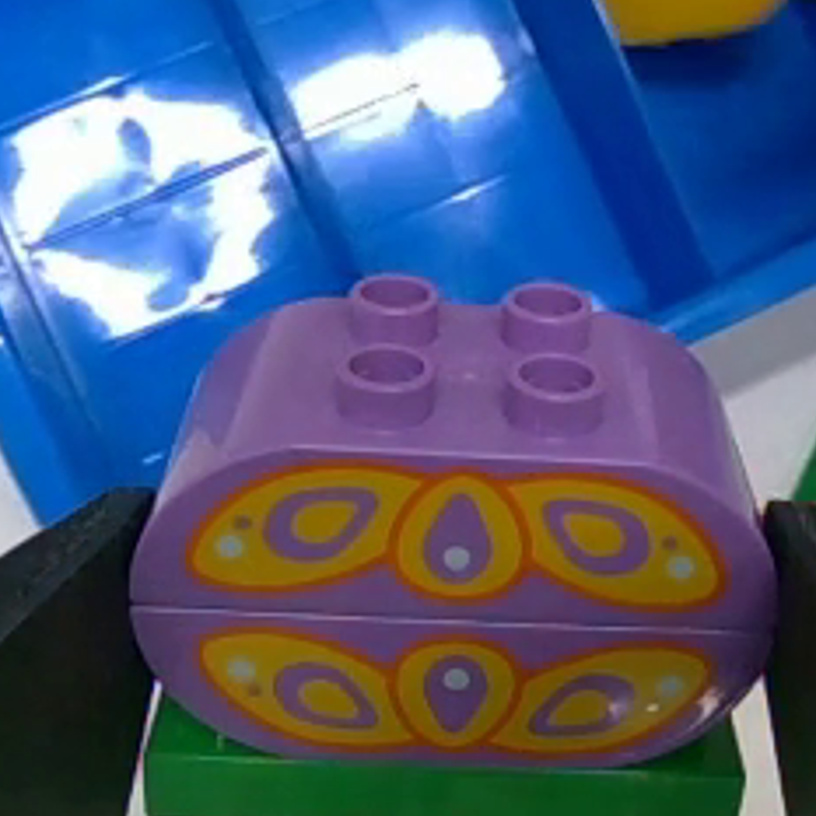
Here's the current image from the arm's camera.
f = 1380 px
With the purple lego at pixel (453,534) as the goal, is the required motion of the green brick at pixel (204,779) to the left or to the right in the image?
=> right
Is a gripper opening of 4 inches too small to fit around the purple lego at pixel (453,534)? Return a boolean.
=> False
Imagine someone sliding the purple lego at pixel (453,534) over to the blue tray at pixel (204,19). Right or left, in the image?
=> left
